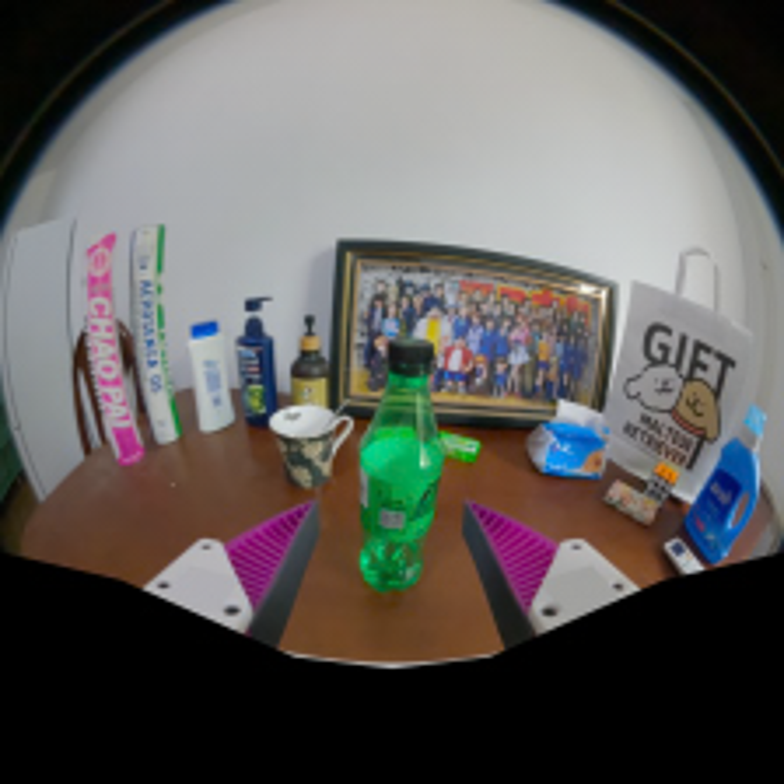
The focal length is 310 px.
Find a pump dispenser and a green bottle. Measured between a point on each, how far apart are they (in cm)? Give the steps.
Pump dispenser: at (253, 348), depth ≈ 49.4 cm
Green bottle: at (400, 453), depth ≈ 20.1 cm
Offset across the image ≈ 27.4 cm
Depth offset = 49.4 − 20.1 = 29.3 cm
Distance = √(offset across the image² + depth offset²) = √(27.4² + 29.3²) = 40.1 cm
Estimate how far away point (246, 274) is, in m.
0.621
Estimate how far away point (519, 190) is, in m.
0.521
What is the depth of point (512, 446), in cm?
55.1
